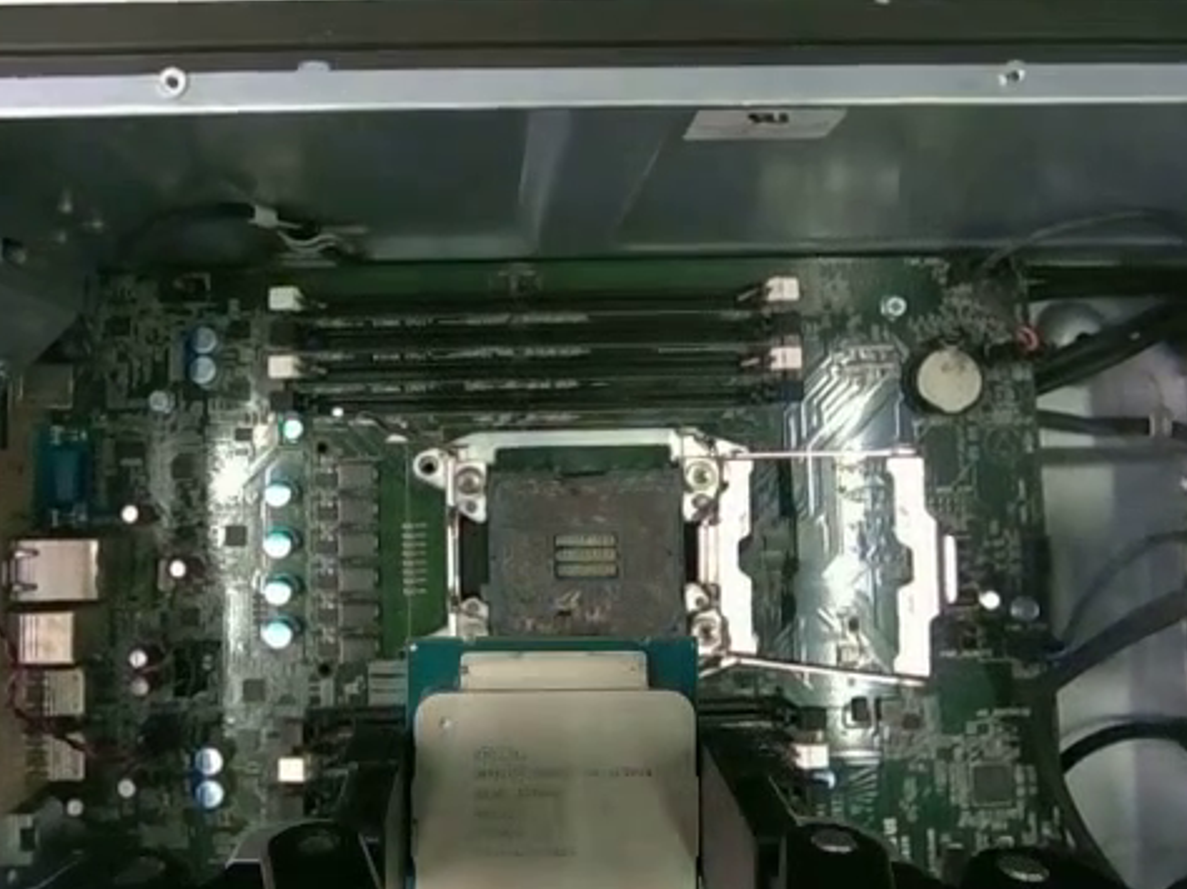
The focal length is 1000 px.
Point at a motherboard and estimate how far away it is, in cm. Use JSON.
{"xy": [301, 474], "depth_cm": 30.4}
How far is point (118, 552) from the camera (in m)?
0.291
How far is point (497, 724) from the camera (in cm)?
15.0
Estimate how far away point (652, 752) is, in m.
0.149
